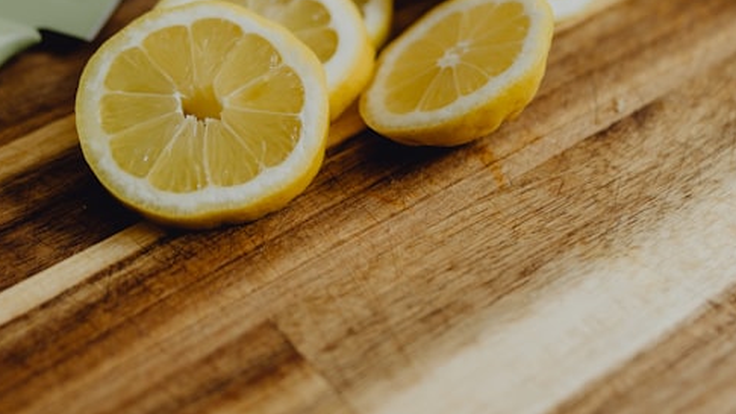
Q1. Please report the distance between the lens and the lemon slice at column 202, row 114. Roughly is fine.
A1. Its depth is about 490 mm.

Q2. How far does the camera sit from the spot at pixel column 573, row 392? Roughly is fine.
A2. Somewhere near 458 mm.

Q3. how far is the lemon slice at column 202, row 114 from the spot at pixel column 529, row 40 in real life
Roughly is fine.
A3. Just about 82 mm.

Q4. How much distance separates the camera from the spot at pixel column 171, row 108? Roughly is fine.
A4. I'd estimate 488 mm.

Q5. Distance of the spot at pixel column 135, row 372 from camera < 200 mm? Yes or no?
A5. No.

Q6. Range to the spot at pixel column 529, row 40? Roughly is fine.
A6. Looks like 498 mm.

